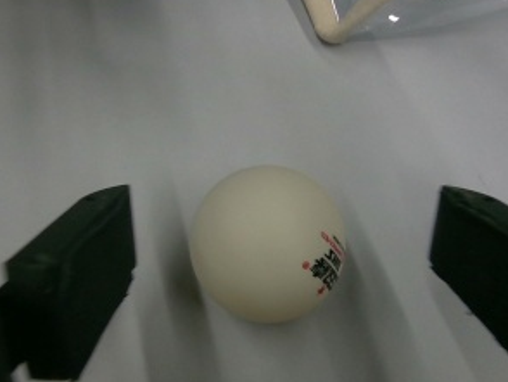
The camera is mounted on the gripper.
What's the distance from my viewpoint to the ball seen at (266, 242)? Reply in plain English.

Estimated at 82mm.

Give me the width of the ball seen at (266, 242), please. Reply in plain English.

Roughly 38mm.

